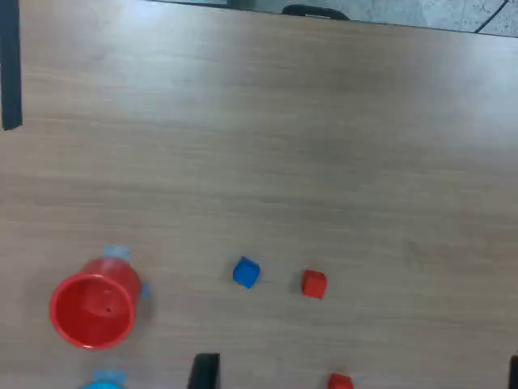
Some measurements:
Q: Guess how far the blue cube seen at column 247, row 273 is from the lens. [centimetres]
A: 60.8 cm.
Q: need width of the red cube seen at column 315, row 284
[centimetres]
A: 3.1 cm.
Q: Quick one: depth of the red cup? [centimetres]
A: 63.5 cm.
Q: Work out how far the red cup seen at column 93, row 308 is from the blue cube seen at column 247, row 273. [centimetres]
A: 20.4 cm.
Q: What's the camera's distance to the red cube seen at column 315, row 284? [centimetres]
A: 61.8 cm.
